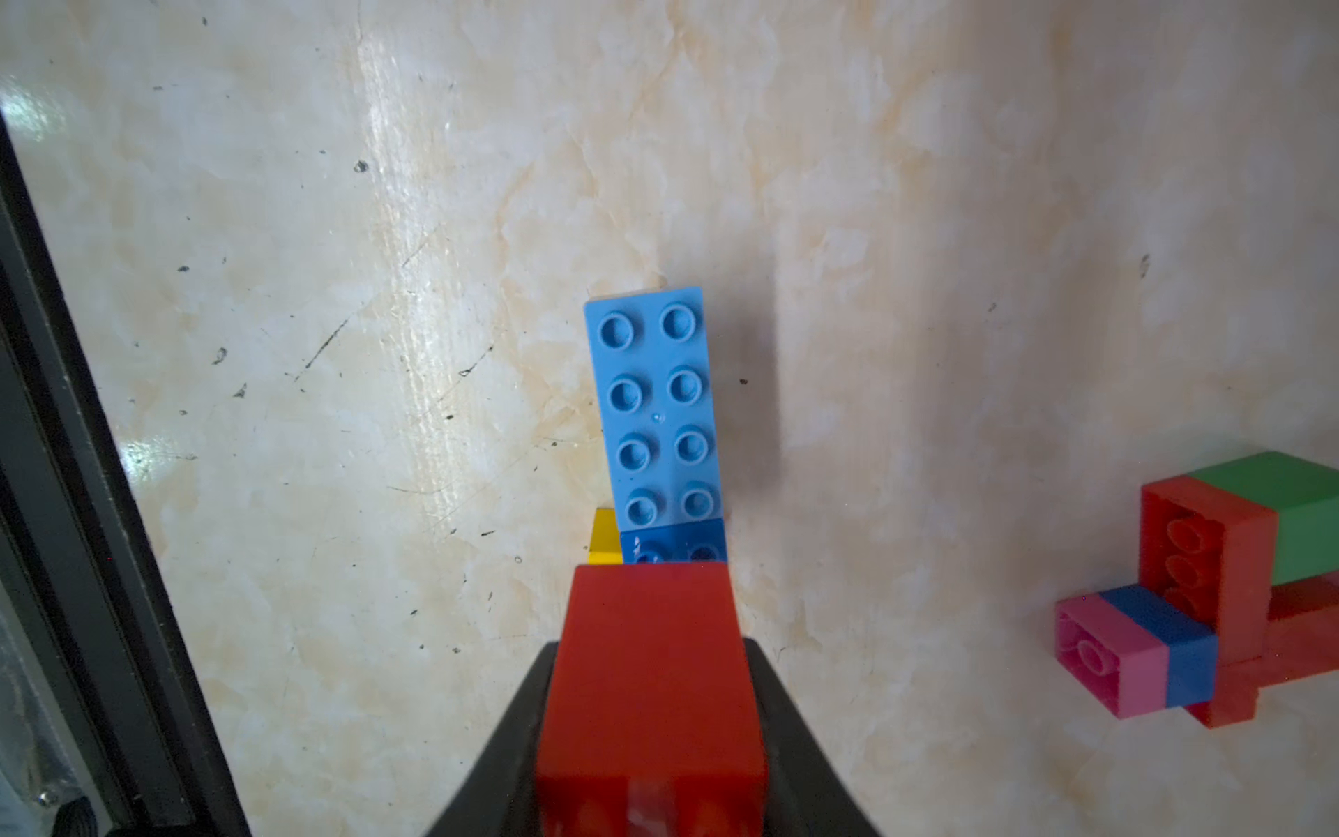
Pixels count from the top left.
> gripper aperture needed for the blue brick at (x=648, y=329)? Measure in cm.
3.1 cm.
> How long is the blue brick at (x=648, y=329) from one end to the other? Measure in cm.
6.3 cm.
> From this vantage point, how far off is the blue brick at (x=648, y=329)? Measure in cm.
12.5 cm.
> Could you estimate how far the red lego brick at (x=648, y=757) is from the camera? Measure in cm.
6.4 cm.
